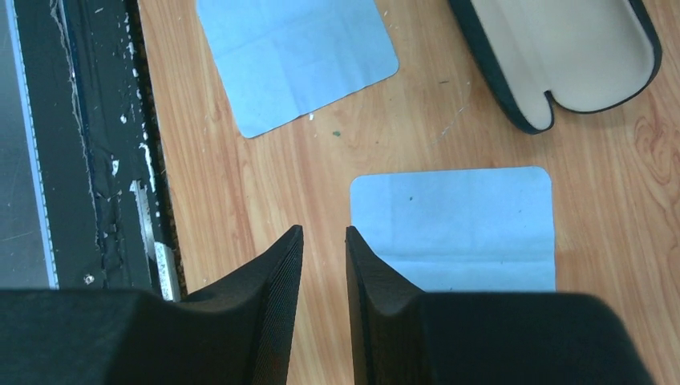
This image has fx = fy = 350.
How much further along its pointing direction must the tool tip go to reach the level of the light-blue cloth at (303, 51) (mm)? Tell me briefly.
The gripper's remaining advance to be level with the light-blue cloth at (303, 51) is 181 millimeters.

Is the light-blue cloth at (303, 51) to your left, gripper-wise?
Yes.

